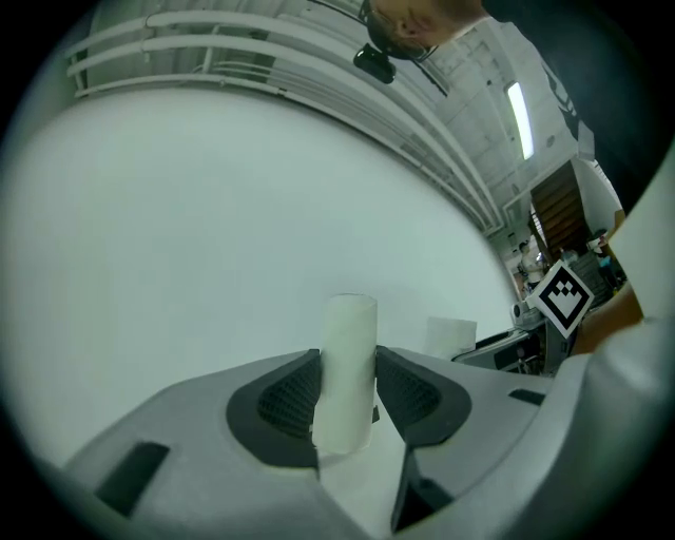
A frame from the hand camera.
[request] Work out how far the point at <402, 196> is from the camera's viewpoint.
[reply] It's 81.6 centimetres away.
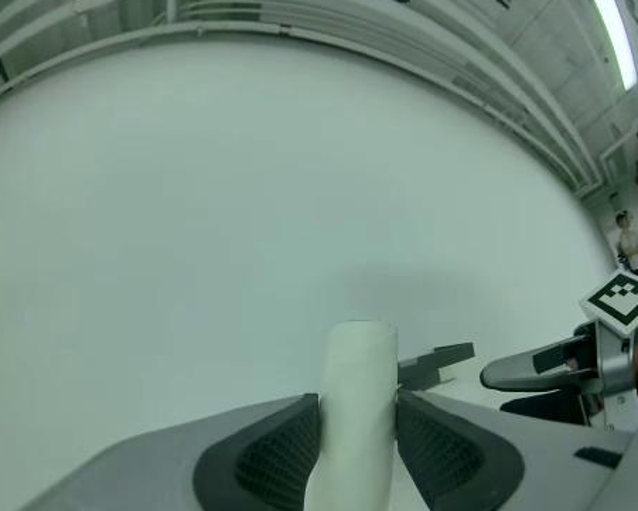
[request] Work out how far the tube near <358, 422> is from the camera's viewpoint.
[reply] It's 9.2 centimetres away.
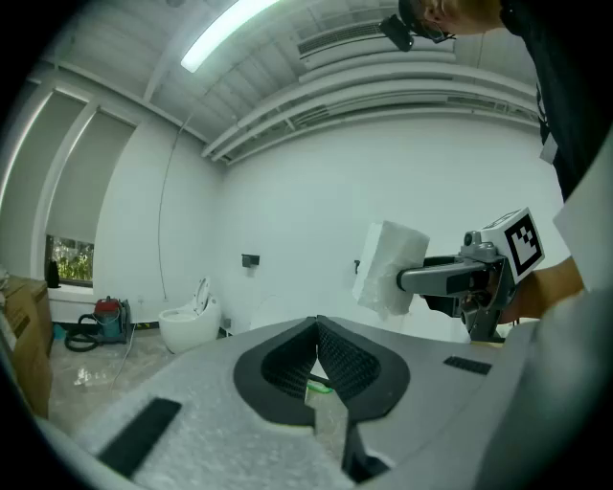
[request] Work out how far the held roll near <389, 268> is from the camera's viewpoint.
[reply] It's 15.4 centimetres away.
